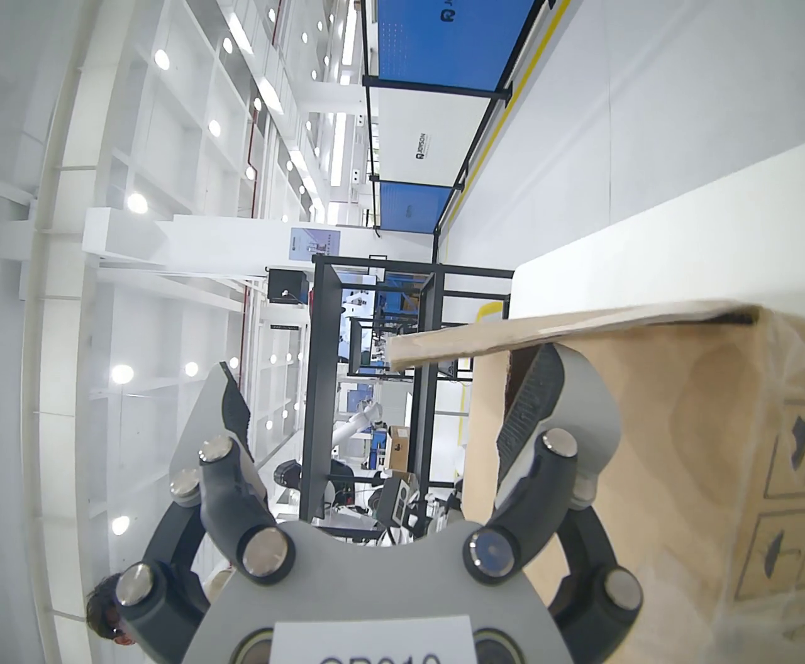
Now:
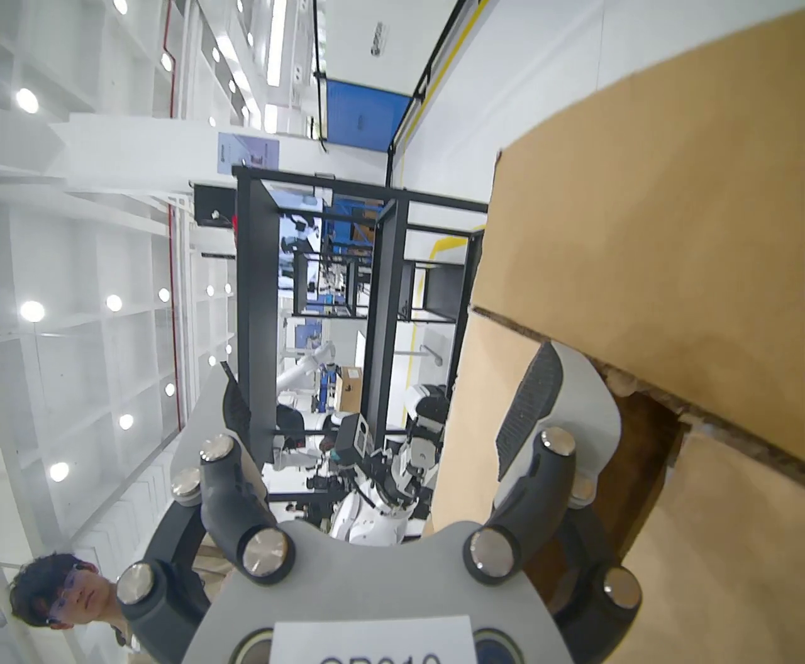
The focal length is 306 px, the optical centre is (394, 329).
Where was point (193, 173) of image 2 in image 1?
[269, 260]
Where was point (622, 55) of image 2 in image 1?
[629, 138]
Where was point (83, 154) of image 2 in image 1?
[183, 246]
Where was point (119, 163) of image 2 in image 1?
[211, 253]
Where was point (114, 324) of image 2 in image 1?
[189, 388]
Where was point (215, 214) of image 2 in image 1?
[284, 292]
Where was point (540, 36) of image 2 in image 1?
[558, 130]
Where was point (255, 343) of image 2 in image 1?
[319, 393]
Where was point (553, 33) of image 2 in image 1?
[568, 126]
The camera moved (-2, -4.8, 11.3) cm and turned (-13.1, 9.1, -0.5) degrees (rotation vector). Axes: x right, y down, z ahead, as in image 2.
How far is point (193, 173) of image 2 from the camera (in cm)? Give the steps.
Same point in image 1: (269, 260)
Lens distortion: too large to triangulate
Estimated depth ≈ 264.0 cm
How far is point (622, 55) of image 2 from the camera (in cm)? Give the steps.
Same point in image 1: (629, 138)
Lens distortion: too large to triangulate
Estimated depth ≈ 87.7 cm
